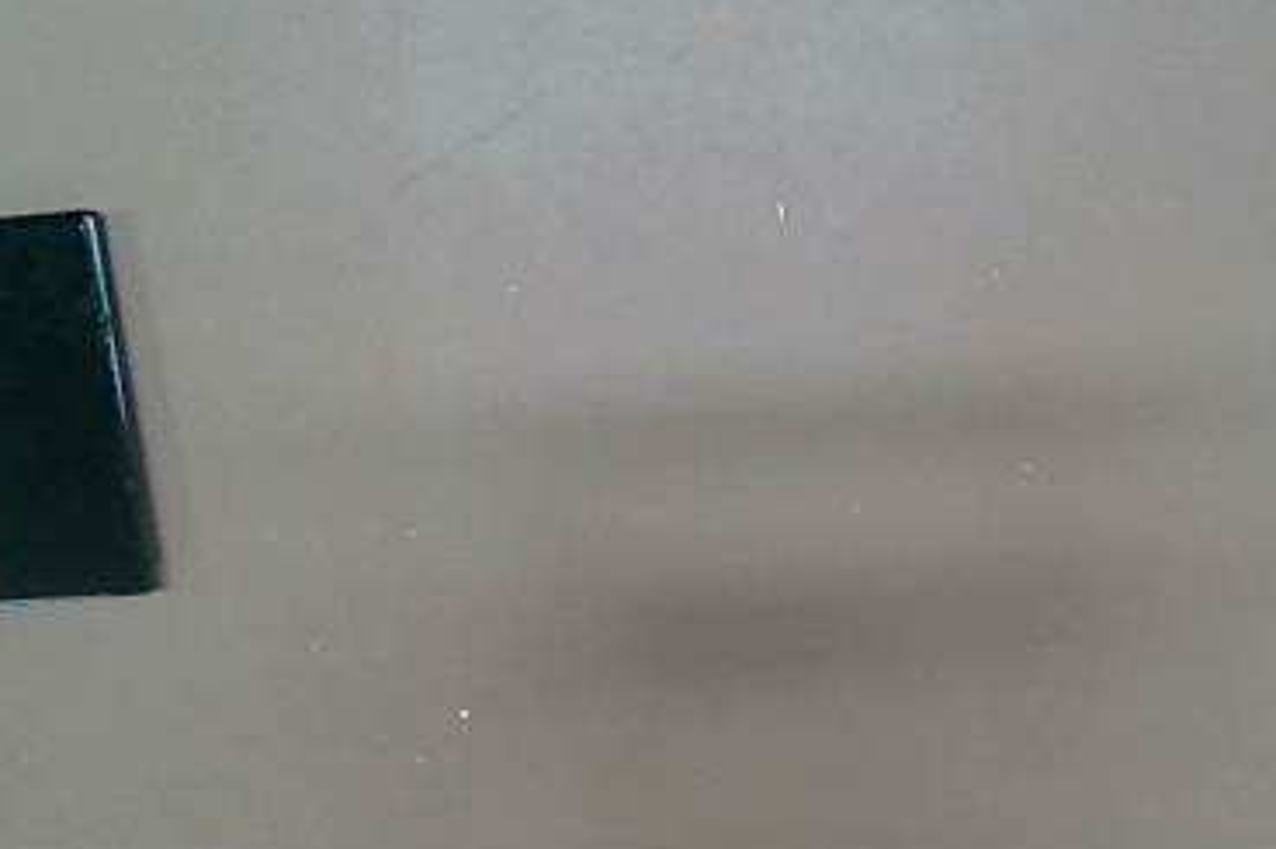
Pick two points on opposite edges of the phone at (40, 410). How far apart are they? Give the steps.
Actual size: about 15.6 cm
Opposite edges: (8, 219), (72, 595)
Apparent size = sqrt((72 - 8)^2 + (595 - 219)^2) = 381 px
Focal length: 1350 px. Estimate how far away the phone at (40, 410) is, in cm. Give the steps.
Distance = focal length * actual size / apparent size = 1350 * 15.6 / 381 = 55.3 cm
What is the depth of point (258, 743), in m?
0.576
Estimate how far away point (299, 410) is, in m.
0.549
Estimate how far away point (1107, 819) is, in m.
0.581
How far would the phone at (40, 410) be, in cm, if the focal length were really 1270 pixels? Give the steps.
Distance = focal length * actual size / apparent size = 1270 * 15.6 / 381 = 52.0 cm
